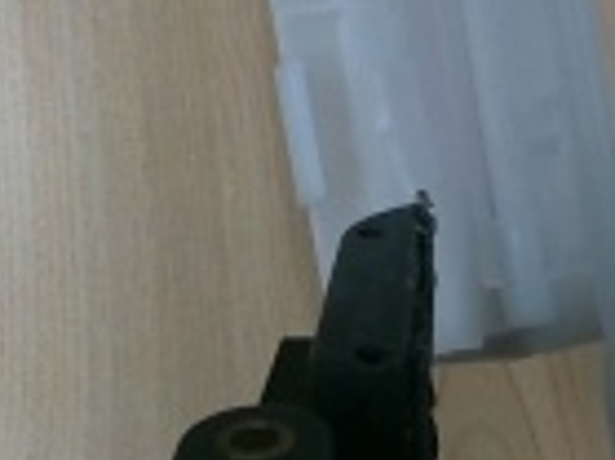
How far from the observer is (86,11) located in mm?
198

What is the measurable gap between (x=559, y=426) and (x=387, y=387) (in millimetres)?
110

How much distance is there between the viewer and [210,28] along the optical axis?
193 mm

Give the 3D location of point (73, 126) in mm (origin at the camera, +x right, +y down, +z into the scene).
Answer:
(-44, -20, 196)

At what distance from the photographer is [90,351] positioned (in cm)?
19.2

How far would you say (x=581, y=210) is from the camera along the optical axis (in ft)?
0.232

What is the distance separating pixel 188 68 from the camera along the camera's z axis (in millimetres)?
193

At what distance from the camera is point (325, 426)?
0.234 ft

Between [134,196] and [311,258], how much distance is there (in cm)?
3.6

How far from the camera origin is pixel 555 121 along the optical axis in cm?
7.3

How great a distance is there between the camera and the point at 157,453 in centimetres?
18.7

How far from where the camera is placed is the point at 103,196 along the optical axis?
19.4 centimetres

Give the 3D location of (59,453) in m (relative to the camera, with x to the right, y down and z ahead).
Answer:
(-0.046, 0.042, 0.191)

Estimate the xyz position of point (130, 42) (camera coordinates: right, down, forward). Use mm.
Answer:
(-34, -37, 195)

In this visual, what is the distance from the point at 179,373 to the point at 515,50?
124mm
